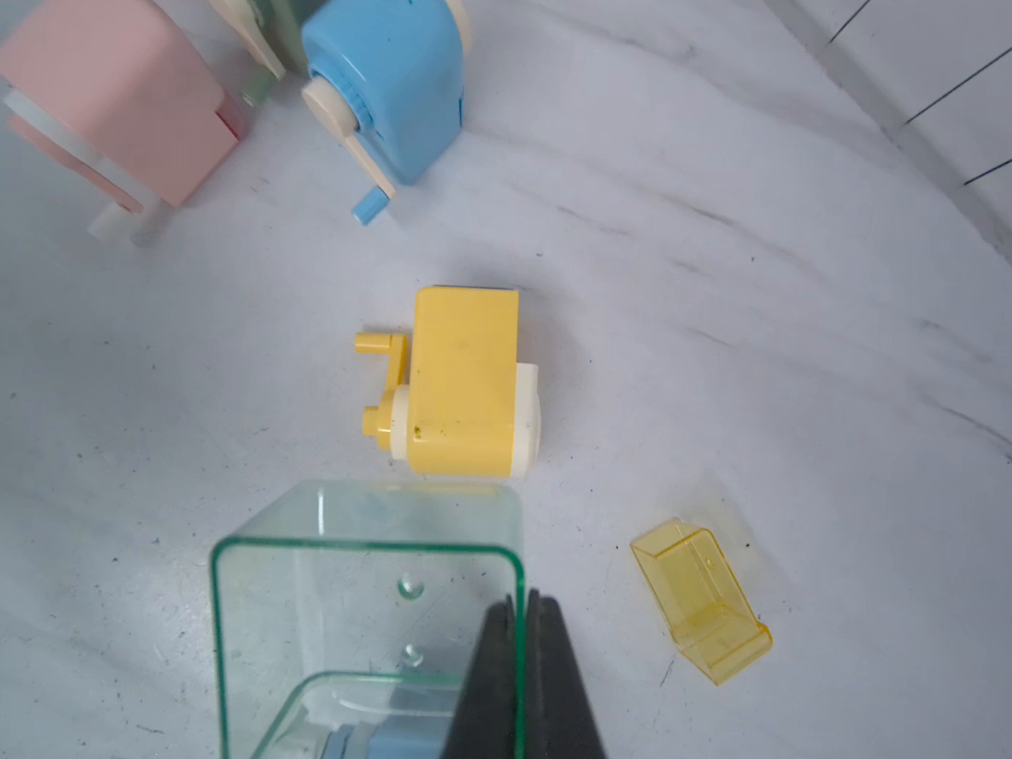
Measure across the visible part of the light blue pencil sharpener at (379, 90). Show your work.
Physical size ≈ 7.6 cm
Endpoints: (317, 117), (466, 53)
Size in the image = √((466 - 317)² + (117 - 53)²) = 162 px
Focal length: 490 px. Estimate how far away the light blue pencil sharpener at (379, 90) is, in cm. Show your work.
Distance from the camera = focal length · physical size / size in the image = 490 · 7.6 / 162 = 23.0 cm
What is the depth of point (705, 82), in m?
0.32
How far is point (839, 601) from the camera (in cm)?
28.4
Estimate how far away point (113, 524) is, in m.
0.25
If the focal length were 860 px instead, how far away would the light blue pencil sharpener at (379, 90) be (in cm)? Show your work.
Distance from the camera = focal length · physical size / size in the image = 860 · 7.6 / 162 = 40.3 cm
